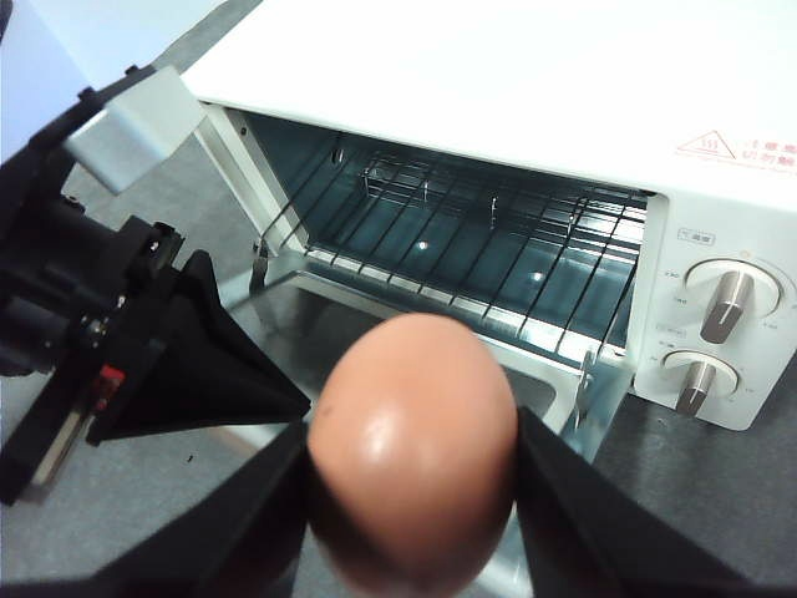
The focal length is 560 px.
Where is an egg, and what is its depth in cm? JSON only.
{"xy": [414, 436], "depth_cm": 9.4}
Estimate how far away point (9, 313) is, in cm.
21.2
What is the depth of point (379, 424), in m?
0.096
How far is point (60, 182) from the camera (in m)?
0.219
